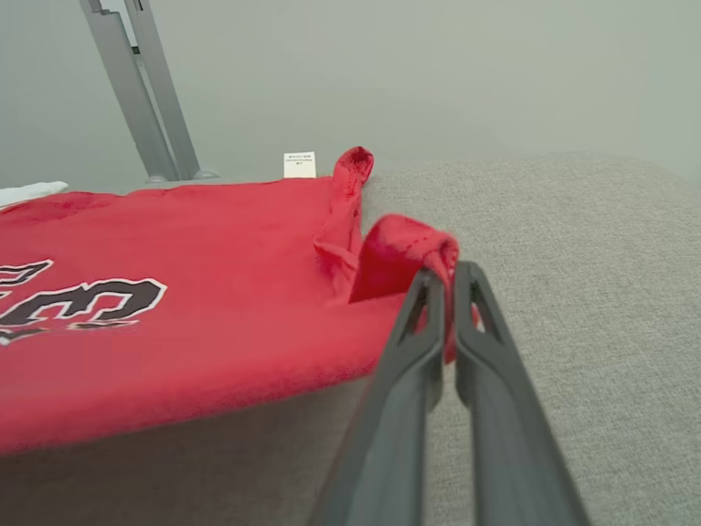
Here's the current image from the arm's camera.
distance camera the surface at (x=607, y=340)
Give it in centimeters.
22
Measure how far the surface at (x=273, y=82) and the surface at (x=333, y=427) are from each other. Give it in centimeters.
58
Using depth, how far is the surface at (x=607, y=340) from the surface at (x=641, y=194) in centimeters?
19
Checking: how far is the surface at (x=273, y=82) from my camera right now in centimeters?
67
For my depth test, please say which of the surface at (x=641, y=194) and the surface at (x=333, y=427) is the farther object.
surface at (x=641, y=194)
Distance from camera to the surface at (x=651, y=247): does it exceed 50 cm? Return a boolean.
false
